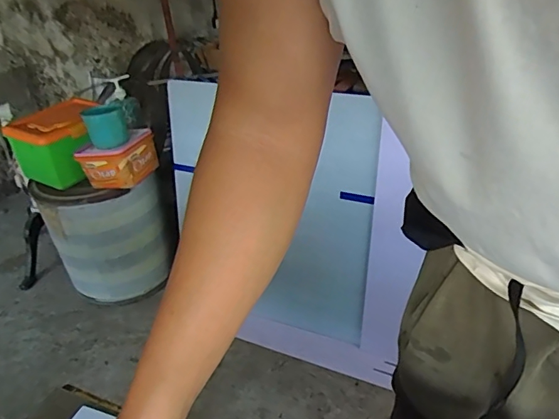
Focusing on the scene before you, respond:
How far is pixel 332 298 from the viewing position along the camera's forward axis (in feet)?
4.79

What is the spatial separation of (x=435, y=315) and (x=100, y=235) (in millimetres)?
1262

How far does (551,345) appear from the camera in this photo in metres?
0.42

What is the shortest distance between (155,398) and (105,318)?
1442 mm

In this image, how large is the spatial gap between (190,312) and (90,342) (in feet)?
4.56

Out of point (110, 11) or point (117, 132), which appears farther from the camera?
point (110, 11)

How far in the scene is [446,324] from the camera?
0.48 meters

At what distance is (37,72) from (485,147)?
8.382 feet

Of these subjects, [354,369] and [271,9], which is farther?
[354,369]

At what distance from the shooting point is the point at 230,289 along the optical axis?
1.192 ft

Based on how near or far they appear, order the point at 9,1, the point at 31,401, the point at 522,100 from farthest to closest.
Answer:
the point at 9,1 > the point at 31,401 > the point at 522,100

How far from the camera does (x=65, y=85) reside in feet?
7.51

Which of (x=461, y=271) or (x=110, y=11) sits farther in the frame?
(x=110, y=11)

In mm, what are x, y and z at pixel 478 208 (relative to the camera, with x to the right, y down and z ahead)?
(139, -1, 325)

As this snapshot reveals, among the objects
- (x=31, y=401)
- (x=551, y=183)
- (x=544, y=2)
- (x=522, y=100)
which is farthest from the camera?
(x=31, y=401)

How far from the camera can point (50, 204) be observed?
150.0 centimetres

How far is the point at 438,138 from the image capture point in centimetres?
29.5

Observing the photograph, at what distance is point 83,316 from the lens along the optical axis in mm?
1670

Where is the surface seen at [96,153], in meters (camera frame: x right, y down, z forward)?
(-0.530, -0.162, 1.389)

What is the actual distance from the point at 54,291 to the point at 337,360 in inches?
43.00

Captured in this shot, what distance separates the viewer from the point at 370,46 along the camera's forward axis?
0.27 metres

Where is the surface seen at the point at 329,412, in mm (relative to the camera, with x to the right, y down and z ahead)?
(137, 557, 1287)

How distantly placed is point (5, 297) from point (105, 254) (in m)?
0.53
